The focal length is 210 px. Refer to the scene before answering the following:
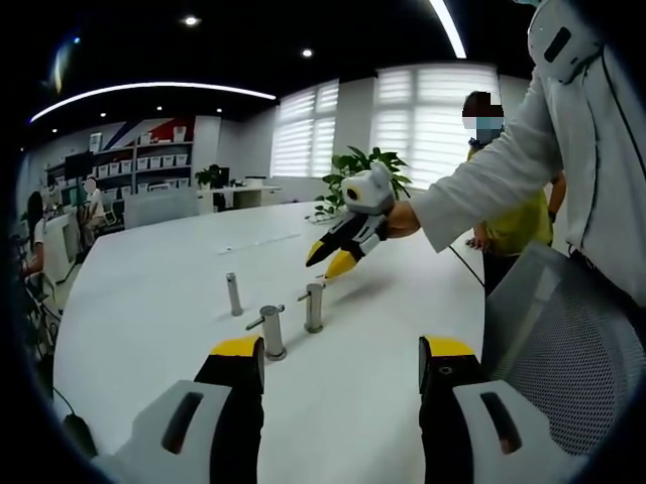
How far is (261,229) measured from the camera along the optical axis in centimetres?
73.8

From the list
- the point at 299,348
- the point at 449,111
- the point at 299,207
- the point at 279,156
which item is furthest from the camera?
the point at 279,156

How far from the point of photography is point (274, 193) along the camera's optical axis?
3.298m

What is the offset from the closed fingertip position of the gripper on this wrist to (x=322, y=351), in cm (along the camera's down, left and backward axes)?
(6.6, 2.1, -11.4)

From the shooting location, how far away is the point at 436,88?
1881 millimetres

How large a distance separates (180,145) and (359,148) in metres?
3.977

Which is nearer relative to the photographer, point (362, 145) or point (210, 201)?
point (210, 201)

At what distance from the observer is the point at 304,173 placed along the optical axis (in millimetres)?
3554

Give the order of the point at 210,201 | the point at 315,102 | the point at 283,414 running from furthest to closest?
the point at 315,102 → the point at 210,201 → the point at 283,414

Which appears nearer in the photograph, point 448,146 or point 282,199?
point 448,146

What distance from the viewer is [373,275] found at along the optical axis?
0.442 m

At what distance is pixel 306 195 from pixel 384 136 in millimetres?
1658

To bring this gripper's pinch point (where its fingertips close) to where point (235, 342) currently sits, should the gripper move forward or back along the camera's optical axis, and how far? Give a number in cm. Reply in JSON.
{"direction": "back", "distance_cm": 2.4}

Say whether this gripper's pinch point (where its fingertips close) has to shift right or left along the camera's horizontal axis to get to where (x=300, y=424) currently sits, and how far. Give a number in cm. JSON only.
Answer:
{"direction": "left", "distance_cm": 3.6}

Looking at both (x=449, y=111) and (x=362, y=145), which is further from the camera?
(x=362, y=145)

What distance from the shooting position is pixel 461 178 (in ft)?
1.012

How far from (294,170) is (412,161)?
220.6 centimetres

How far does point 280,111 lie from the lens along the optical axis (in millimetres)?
3675

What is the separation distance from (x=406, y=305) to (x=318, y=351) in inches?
7.01

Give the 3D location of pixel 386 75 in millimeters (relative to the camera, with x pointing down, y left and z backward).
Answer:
(-2397, -683, -2217)

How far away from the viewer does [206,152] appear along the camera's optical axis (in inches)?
157.53

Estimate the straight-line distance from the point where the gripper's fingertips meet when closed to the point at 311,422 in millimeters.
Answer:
101

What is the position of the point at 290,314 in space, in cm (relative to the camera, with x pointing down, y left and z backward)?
(9.9, 6.8, -29.4)

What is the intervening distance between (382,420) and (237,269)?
38.4cm

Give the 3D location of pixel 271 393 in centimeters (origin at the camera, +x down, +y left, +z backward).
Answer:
(14.3, 6.4, -16.2)

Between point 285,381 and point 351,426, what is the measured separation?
0.267ft

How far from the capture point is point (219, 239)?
23.34 inches
